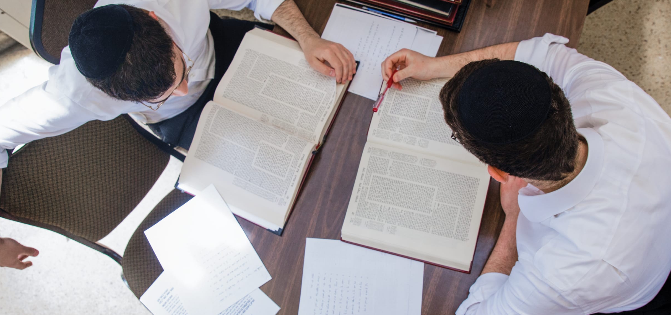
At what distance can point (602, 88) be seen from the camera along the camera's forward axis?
968 millimetres

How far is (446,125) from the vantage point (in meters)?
1.10

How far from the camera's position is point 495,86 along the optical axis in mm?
748

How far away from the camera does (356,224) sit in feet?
3.54

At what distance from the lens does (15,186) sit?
1.16m

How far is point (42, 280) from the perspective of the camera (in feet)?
6.64

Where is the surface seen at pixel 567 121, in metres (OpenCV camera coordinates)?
(0.45, -0.07, 0.79)

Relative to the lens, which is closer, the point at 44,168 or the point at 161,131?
the point at 44,168

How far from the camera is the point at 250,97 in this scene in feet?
3.97

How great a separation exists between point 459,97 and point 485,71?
69mm

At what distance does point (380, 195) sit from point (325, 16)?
588 mm

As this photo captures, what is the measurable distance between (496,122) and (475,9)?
0.62m

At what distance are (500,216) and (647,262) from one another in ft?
1.03

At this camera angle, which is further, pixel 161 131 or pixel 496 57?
pixel 161 131

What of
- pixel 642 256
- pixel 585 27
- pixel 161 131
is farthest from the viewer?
pixel 585 27

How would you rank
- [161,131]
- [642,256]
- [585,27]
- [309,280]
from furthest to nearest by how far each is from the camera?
1. [585,27]
2. [161,131]
3. [309,280]
4. [642,256]

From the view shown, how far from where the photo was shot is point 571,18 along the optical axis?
1183 mm

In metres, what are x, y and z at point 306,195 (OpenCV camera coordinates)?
(-0.08, 0.10, 1.14)

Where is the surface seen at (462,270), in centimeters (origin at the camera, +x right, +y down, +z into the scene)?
(32, 28, 104)

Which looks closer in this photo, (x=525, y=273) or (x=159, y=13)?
(x=525, y=273)

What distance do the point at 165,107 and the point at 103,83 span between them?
0.42 metres

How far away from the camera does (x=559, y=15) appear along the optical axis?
1.19m

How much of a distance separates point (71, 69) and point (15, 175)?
1.09ft
